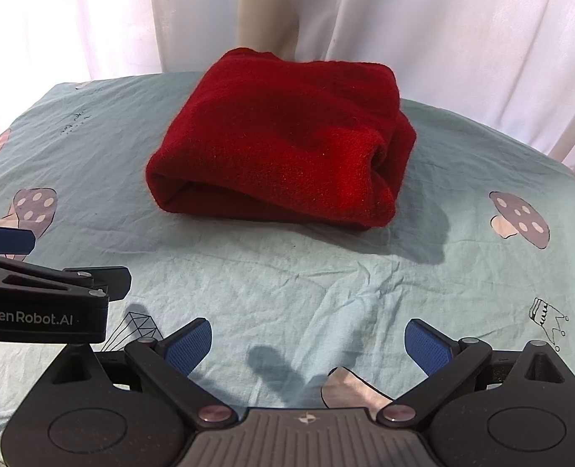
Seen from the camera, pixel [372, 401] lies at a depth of one hundred seventy millimetres.
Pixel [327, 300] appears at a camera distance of two hundred twenty-three millimetres.
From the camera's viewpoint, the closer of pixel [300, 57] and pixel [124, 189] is pixel [124, 189].
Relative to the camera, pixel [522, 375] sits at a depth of fifty-five millimetres.
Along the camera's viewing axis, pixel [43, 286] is seventy-seven millimetres out.
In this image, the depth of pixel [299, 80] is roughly two hundred seventy-four millimetres.
